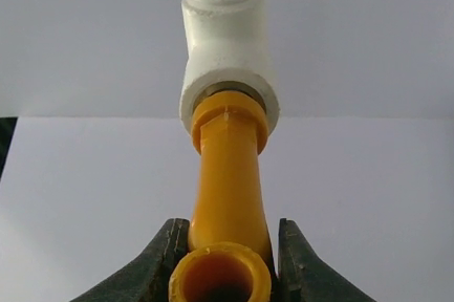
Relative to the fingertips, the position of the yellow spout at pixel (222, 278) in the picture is lower.
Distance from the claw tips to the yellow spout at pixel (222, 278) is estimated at 5.0 cm.
